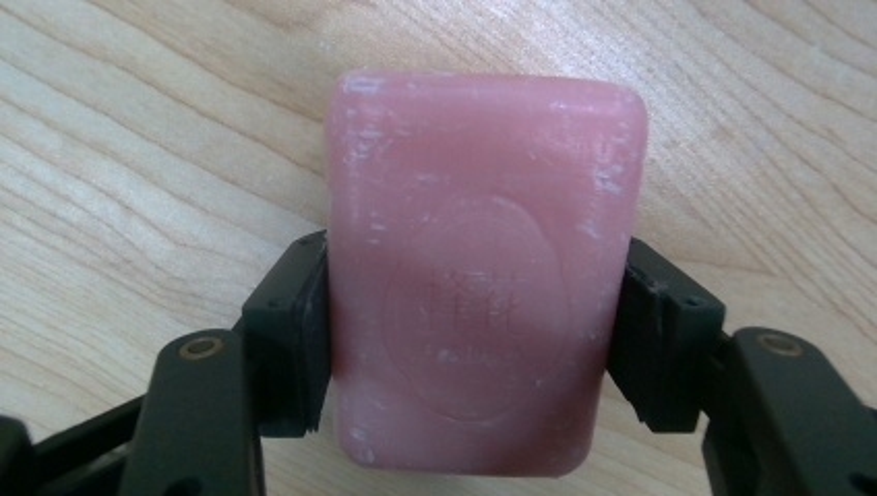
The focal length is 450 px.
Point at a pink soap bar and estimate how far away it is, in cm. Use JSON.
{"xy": [485, 164], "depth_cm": 6.3}
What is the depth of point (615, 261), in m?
0.068
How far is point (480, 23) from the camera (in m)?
0.089
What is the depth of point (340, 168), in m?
0.066
